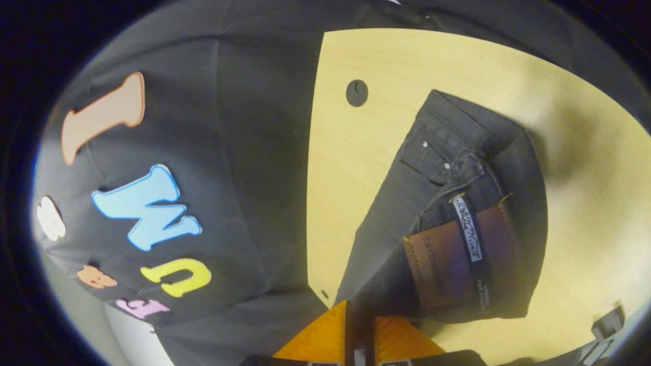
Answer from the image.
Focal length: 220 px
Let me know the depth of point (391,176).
35.5 centimetres
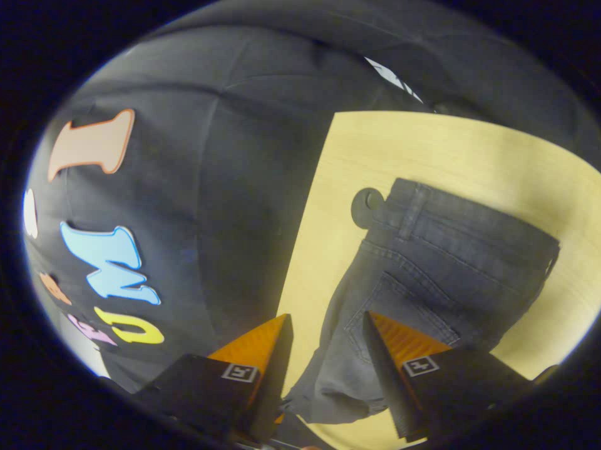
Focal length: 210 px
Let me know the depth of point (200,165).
36.5 centimetres
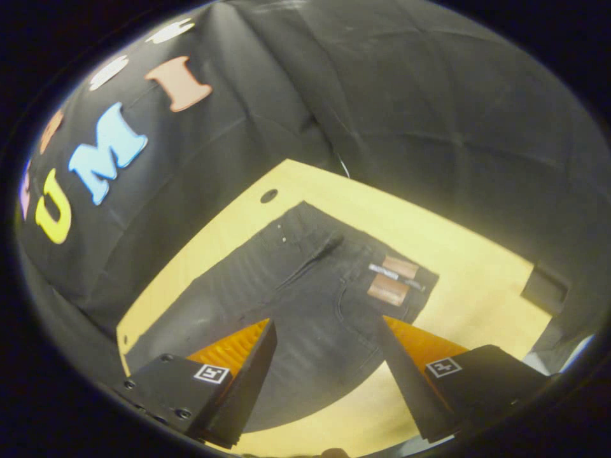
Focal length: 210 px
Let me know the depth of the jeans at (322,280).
25.4 centimetres
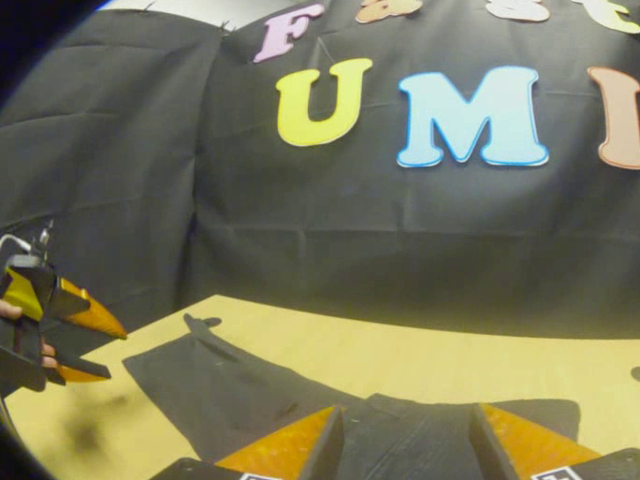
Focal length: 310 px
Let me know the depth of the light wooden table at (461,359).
40.4 centimetres
